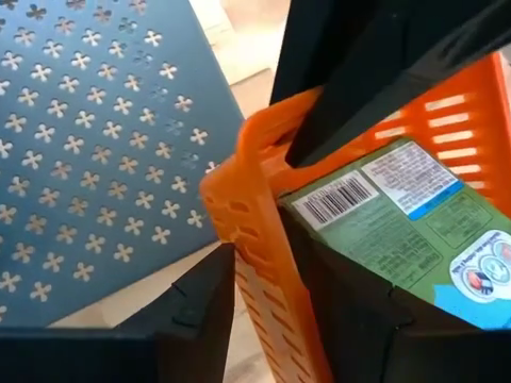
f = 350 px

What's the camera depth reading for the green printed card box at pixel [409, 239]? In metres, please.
0.110
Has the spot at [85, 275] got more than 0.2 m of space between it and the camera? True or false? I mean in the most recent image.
false
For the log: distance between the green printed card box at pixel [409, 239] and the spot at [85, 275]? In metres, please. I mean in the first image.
0.117
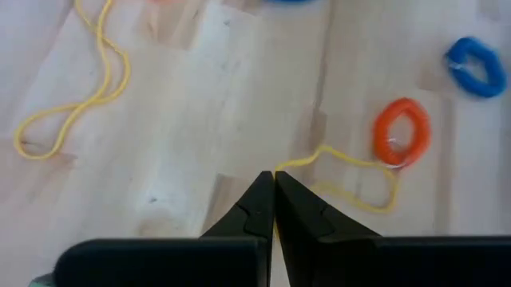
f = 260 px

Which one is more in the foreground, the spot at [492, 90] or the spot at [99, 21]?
spot at [99, 21]
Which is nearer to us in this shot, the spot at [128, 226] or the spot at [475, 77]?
spot at [128, 226]
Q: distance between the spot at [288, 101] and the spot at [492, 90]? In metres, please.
0.181
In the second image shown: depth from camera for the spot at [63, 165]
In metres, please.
0.161
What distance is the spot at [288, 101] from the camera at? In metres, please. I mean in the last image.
0.193
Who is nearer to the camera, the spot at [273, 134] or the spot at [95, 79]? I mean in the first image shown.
spot at [273, 134]
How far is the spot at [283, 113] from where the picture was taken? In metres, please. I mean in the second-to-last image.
0.072
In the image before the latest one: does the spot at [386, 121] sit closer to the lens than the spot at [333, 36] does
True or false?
false
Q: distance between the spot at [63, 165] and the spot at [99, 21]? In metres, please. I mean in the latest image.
0.104
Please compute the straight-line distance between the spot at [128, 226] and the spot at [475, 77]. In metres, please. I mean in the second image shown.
0.294
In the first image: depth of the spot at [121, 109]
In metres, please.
0.142
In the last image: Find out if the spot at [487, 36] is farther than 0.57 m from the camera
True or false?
false
